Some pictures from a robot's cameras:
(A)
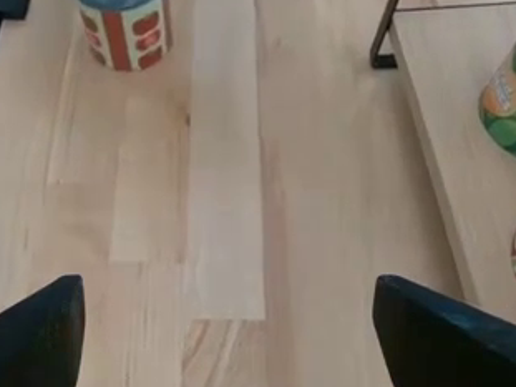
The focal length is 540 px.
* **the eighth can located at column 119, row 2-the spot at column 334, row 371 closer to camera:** the spot at column 334, row 371
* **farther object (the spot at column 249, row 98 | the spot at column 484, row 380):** the spot at column 249, row 98
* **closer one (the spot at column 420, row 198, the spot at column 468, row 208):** the spot at column 468, row 208
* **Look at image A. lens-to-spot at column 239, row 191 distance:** 34.2 centimeters
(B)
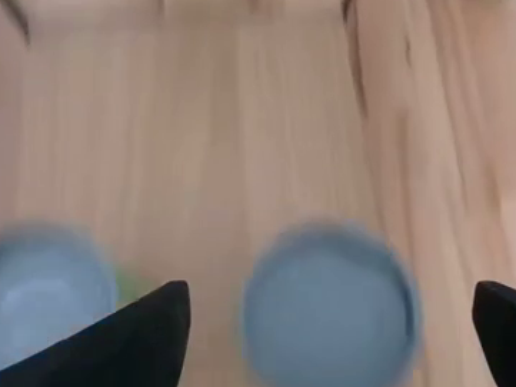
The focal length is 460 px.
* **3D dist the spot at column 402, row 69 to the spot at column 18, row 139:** 27.7 centimeters
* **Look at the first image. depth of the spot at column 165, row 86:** 37.7 centimeters
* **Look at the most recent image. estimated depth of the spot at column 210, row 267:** 29.1 centimeters
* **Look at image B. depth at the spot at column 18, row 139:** 32.9 centimeters
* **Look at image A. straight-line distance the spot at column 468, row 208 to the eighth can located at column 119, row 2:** 24.2 centimeters
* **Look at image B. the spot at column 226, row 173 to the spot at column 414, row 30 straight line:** 18.6 centimeters
